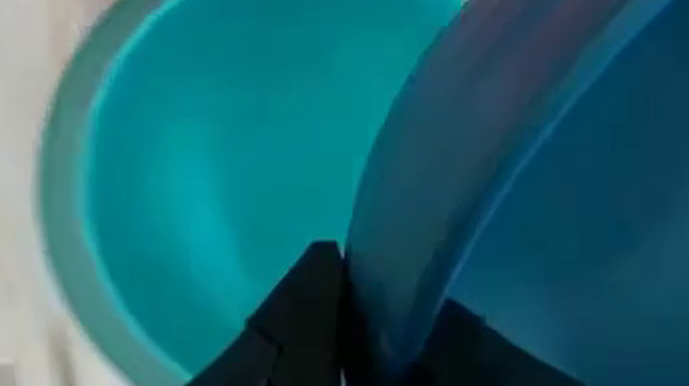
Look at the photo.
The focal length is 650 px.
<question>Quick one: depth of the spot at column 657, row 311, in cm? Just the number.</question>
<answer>14.5</answer>
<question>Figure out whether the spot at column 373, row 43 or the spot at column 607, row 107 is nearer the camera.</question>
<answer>spot at column 607, row 107</answer>
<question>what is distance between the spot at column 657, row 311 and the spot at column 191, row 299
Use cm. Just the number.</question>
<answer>14.3</answer>
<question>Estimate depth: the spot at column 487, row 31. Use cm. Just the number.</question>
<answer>8.8</answer>
